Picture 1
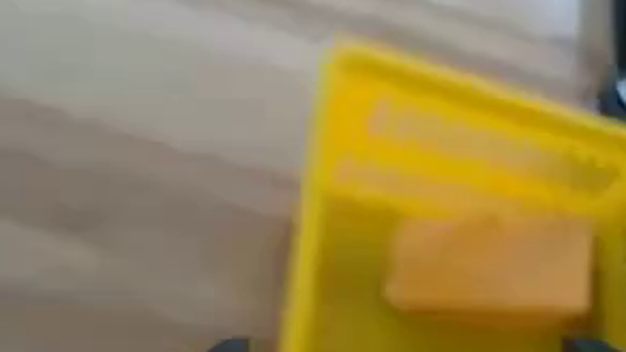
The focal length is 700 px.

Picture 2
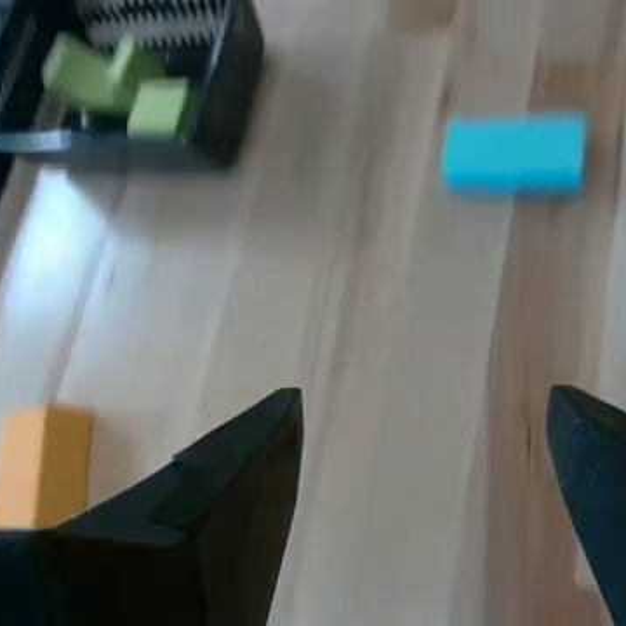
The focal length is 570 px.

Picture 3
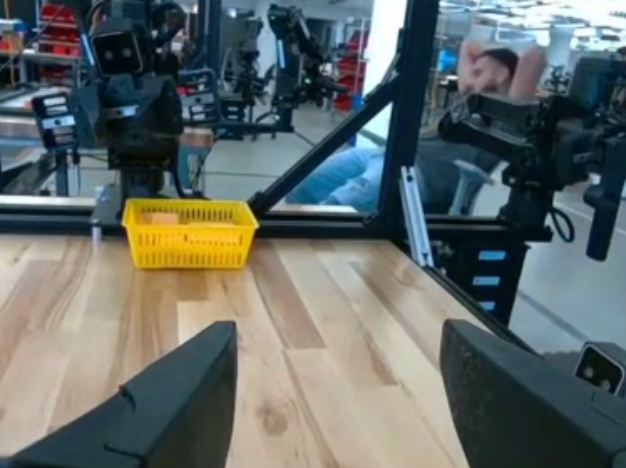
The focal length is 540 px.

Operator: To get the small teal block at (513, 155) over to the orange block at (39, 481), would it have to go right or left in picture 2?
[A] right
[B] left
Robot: B
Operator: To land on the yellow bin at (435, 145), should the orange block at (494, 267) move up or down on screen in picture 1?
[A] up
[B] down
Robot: A
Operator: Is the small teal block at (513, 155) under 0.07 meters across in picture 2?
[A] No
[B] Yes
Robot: B
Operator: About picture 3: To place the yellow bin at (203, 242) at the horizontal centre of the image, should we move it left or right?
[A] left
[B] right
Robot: B
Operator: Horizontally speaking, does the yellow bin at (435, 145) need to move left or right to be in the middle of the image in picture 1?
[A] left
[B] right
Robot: A
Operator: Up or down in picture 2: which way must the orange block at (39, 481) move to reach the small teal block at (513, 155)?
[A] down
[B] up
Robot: B
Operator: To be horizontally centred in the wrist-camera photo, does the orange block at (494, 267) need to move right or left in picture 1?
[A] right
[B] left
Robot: B
